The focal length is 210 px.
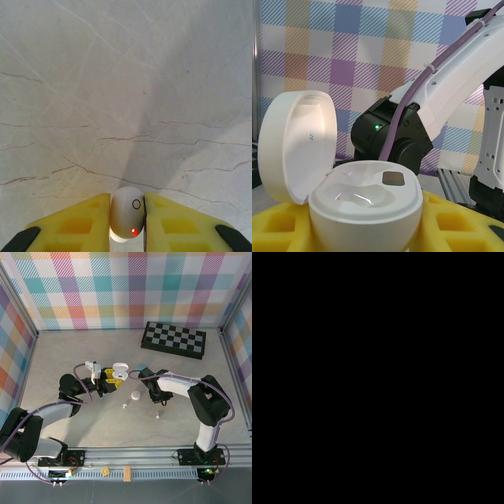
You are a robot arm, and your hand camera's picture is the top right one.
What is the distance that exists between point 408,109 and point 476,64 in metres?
0.104

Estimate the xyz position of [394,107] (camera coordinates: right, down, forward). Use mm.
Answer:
(19, -21, 231)

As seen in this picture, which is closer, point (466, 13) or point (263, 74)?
point (466, 13)

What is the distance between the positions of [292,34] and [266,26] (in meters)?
0.102

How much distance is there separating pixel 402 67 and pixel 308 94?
2.198 ft

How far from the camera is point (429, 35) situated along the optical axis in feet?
2.219

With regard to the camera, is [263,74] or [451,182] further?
[263,74]

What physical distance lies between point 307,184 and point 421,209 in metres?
0.040

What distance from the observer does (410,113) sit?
20.5 centimetres

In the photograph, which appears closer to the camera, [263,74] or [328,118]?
[328,118]

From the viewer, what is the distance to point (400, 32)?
68.0 cm

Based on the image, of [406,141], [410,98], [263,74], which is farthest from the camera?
[263,74]

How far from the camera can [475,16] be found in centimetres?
29.1

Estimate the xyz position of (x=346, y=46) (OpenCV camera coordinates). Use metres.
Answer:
(-0.110, -0.276, 0.705)

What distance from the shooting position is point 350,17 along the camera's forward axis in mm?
680

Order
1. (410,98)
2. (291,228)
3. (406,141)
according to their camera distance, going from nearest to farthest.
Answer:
(291,228) → (406,141) → (410,98)

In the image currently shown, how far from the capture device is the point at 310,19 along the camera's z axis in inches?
27.25

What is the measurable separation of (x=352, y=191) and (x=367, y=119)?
0.169 metres

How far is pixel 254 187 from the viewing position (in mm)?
497

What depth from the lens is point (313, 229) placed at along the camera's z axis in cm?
6.2

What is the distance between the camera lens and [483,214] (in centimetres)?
43.7

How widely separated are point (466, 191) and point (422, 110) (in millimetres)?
539

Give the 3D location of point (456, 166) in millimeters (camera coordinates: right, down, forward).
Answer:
(289, 150, 776)
